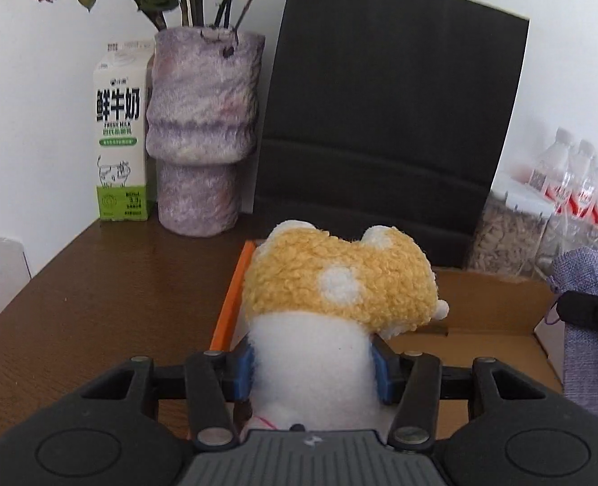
Q: How far back from the lens is the point at (120, 227)? Round it.
A: About 0.39 m.
Q: How far is the open cardboard box at pixel (488, 309) from the fuzzy purple vase at pixel (202, 134)? Round it.
A: About 0.33 m.
Q: So how far is the milk carton at pixel (120, 144) from the point at (510, 193)? Round it.
A: About 0.47 m.
Q: Depth order question: does the black paper bag at pixel (384, 125) come after the point at (550, 187) going away from the camera? Yes or no?
A: No.
Q: what is distance of the point at (453, 408) to the camera
Round it.
A: About 0.22 m.
Q: How much distance separates the camera from the open cardboard box at pixel (488, 309)? Round it.
A: About 0.28 m.
Q: Which is farther out, the milk carton at pixel (120, 144) or the point at (474, 9)?
A: The milk carton at pixel (120, 144).
Q: Determine whether the plush toy at pixel (340, 287) is located at a distance greater than 0.06 m from the camera. Yes or no?
A: Yes.
